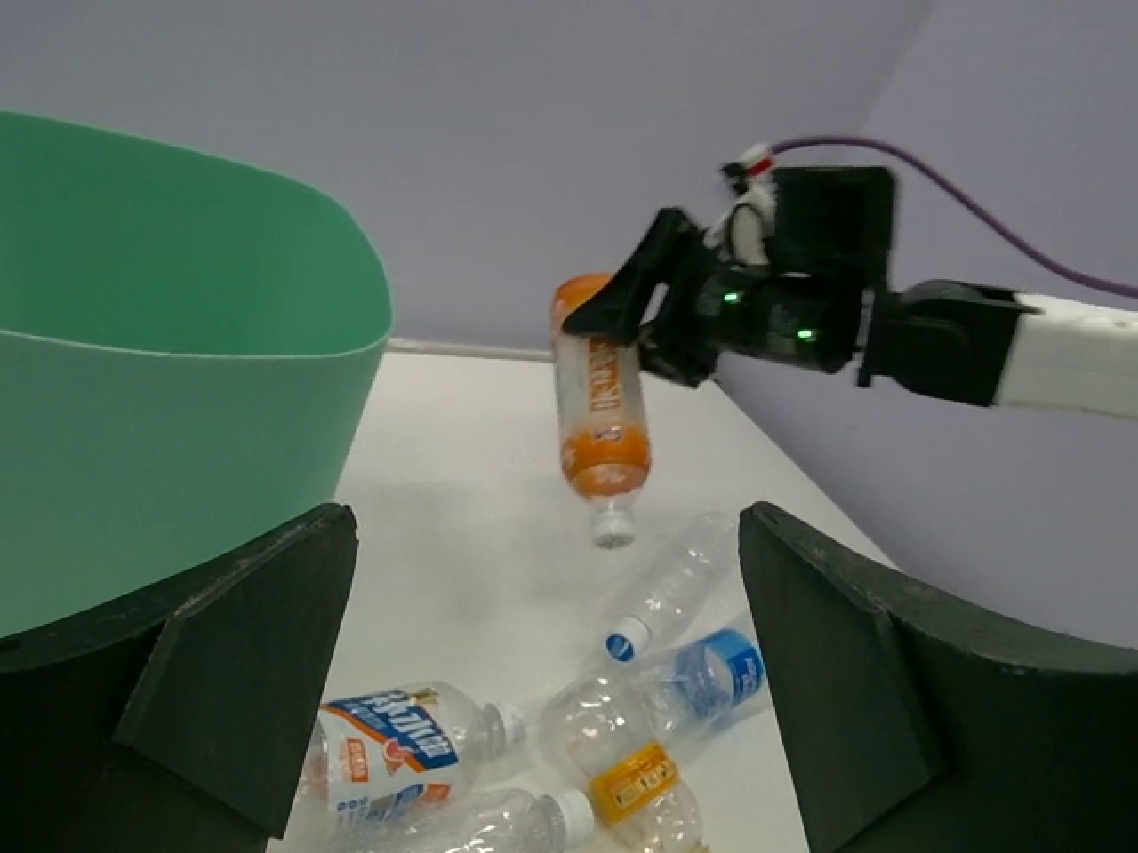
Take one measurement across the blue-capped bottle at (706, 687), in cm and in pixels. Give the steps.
Physical size ≈ 6.2 cm
Endpoints: (688, 645), (723, 723)
Size in pixels = √((723 − 688)² + (723 − 645)²) = 85 px
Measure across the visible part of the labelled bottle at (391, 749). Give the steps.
Physical size ≈ 6.3 cm
Endpoints: (371, 695), (413, 807)
Size in pixels = √((413 − 371)² + (807 − 695)²) = 120 px
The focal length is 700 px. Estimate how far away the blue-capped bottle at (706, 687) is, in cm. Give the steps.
Depth = focal length × physical size / size in pixels = 700 × 6.2 / 85 = 51.1 cm
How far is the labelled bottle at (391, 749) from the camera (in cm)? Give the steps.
Depth = focal length × physical size / size in pixels = 700 × 6.3 / 120 = 36.8 cm
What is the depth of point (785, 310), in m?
0.417
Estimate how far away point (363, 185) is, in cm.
70.6
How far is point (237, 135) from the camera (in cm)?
62.3
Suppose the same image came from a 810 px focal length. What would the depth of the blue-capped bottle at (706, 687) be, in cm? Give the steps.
Depth = focal length × physical size / size in pixels = 810 × 6.2 / 85 = 59.1 cm
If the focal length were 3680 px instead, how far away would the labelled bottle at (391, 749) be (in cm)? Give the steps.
Depth = focal length × physical size / size in pixels = 3680 × 6.3 / 120 = 193.2 cm
